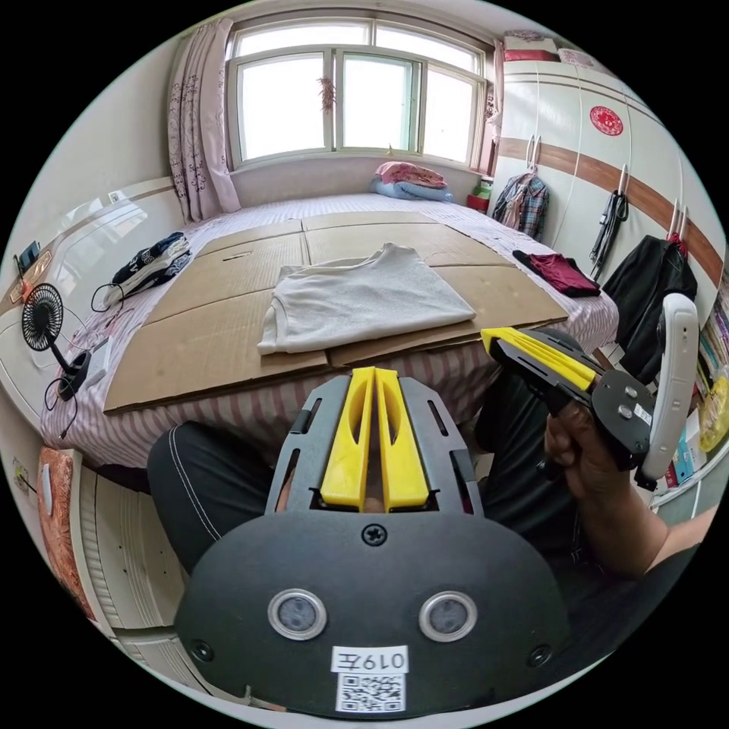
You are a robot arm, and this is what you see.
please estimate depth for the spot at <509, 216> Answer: 170.7 cm.
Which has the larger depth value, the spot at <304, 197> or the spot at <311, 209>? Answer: The spot at <304, 197>.
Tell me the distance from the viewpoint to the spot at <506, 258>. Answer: 81.8 cm.
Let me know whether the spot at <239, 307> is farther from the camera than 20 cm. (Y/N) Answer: Y.
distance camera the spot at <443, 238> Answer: 83.8 cm.
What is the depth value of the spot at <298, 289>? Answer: 46.6 cm.
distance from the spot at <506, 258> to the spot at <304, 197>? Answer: 225.9 cm.
